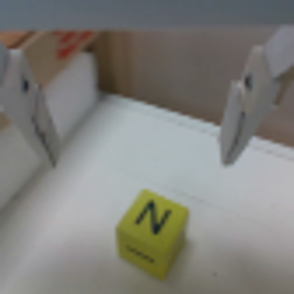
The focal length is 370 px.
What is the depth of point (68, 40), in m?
0.264
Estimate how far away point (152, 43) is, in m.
0.391
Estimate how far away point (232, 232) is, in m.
0.257
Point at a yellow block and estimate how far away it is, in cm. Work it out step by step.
Location: (152, 232)
Edge pixels: (136, 261), (170, 200)
Size in the image = √((170 - 136)² + (261 - 200)²) = 70 px
Real size ≈ 4.2 cm
Distance from the camera = focal length × real size / size in the image = 370 × 4.2 / 70 = 22.2 cm
